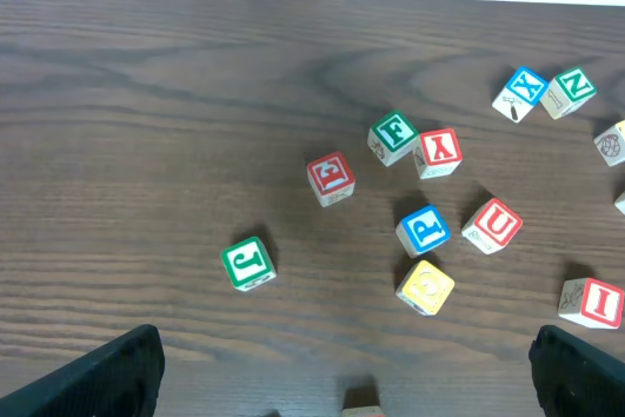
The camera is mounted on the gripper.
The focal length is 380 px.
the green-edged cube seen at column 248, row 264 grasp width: 3.1cm
